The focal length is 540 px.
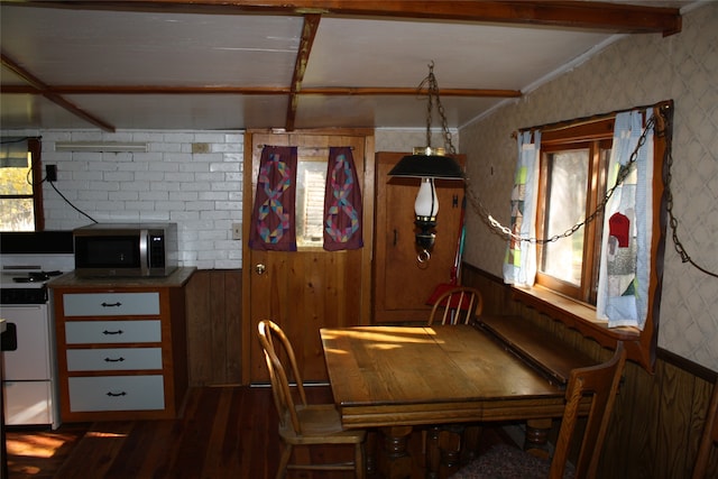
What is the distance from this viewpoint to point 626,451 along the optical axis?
2.21 metres

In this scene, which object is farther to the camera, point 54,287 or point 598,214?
point 54,287

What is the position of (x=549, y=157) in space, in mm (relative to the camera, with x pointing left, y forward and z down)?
(-1060, 2988, -456)

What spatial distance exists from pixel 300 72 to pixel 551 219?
1575mm

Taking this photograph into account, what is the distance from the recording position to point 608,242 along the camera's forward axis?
7.04ft

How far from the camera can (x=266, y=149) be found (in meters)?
4.08

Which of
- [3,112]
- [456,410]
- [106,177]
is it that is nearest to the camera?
[456,410]

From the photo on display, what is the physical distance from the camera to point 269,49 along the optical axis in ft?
7.11

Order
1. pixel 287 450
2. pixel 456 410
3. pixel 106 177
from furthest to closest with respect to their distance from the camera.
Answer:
1. pixel 106 177
2. pixel 287 450
3. pixel 456 410

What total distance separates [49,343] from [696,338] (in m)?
3.50

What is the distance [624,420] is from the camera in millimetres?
2232

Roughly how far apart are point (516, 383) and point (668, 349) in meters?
0.56

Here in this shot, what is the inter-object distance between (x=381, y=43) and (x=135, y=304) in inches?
93.7

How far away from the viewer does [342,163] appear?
414 centimetres

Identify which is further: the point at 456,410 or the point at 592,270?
the point at 592,270

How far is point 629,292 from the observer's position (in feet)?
6.86

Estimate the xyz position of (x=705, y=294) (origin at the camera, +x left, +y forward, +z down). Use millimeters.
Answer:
(-1153, 1786, 183)

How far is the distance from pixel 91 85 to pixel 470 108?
2236 millimetres

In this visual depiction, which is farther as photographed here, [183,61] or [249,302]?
[249,302]

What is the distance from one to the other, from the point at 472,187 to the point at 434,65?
5.53 feet

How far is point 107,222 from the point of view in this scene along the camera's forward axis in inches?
162

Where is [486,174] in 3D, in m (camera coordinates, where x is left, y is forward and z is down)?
(-0.88, 3.71, -0.45)

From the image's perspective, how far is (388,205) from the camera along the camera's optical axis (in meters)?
4.12
